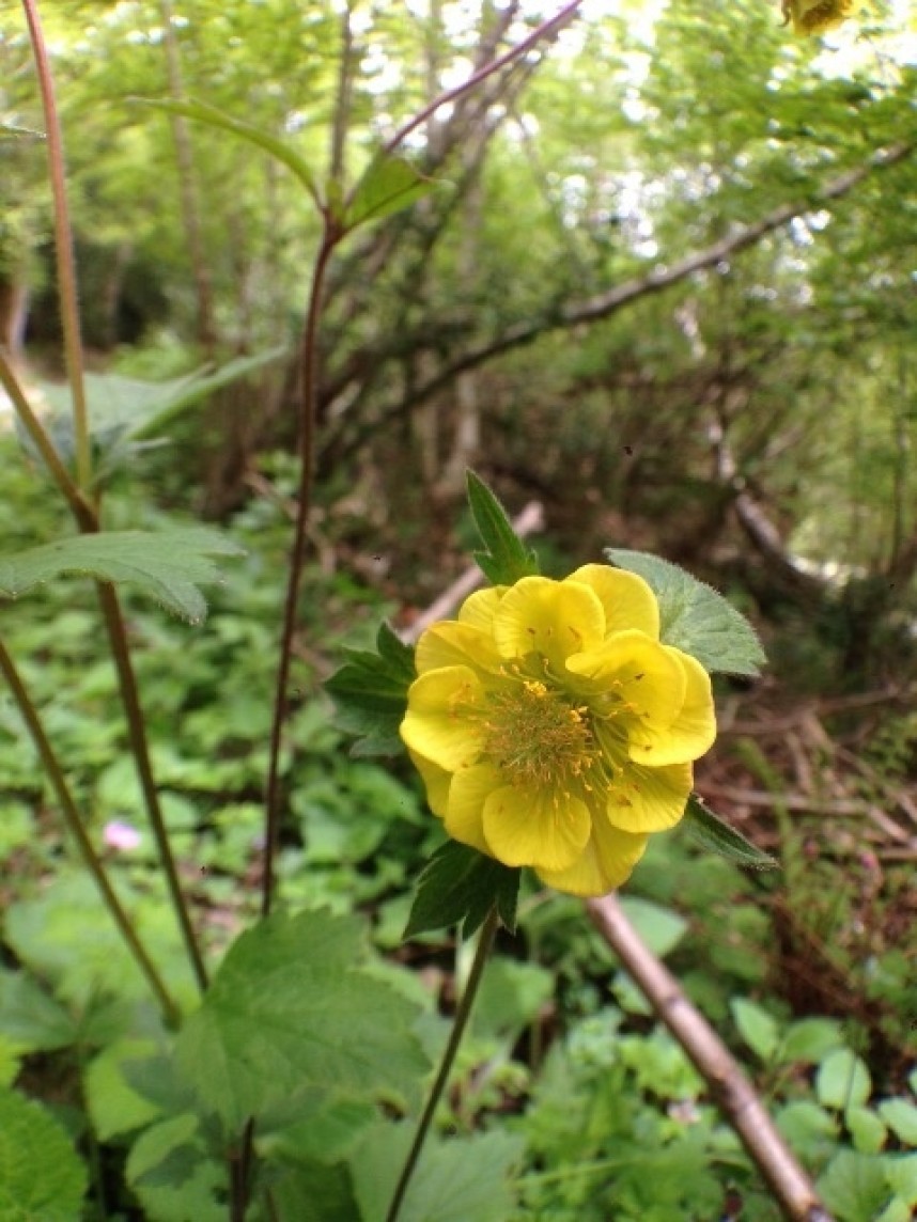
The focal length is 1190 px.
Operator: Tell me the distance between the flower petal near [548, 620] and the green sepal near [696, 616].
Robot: 1.5 centimeters.
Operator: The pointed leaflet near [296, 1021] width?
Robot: 2.7 centimeters.
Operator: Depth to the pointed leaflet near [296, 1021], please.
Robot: 13.6 centimeters.
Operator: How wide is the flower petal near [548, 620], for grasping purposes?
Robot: 1.0 centimeters.
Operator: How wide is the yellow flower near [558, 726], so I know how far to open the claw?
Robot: 3.0 centimeters.
